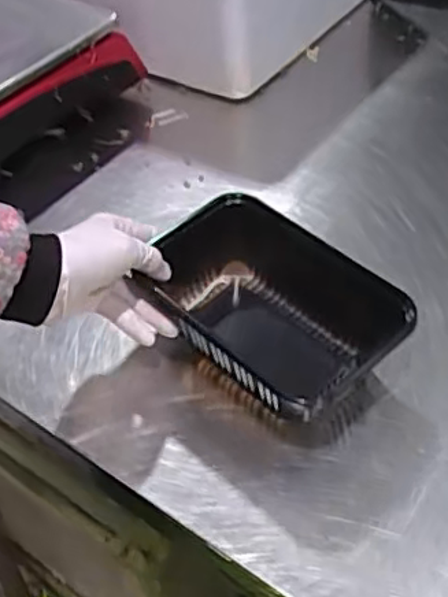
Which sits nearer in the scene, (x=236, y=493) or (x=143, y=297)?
(x=236, y=493)

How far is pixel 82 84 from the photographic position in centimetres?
77.2

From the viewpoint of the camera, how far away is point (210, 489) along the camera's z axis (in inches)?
20.17

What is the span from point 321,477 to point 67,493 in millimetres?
394

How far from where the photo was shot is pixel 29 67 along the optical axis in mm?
703

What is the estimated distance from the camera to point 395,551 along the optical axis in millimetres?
483

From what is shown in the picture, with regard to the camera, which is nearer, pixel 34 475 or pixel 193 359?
pixel 193 359

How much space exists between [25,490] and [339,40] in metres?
0.65

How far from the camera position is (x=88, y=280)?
524mm

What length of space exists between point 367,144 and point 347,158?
2.8 cm

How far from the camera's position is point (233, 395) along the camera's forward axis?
571 millimetres

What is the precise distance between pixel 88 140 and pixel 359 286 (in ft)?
1.21

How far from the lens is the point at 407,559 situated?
48.0 centimetres

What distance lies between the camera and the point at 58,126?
0.81 m

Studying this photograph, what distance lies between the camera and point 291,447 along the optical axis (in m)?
0.53

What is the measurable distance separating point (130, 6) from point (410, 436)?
1.852 ft

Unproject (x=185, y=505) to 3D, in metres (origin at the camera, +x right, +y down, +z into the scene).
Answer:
(-0.025, 0.132, 0.505)

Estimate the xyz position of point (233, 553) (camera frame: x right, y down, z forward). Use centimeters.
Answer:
(0.5, 15.4, 48.3)

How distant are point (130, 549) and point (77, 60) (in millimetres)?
500

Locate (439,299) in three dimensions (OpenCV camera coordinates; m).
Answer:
(0.166, 0.000, 0.622)

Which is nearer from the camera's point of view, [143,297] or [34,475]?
[143,297]

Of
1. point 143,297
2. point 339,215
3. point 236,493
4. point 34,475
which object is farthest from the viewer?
point 34,475

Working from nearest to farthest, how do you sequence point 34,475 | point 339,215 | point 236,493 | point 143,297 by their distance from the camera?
point 236,493 → point 143,297 → point 339,215 → point 34,475
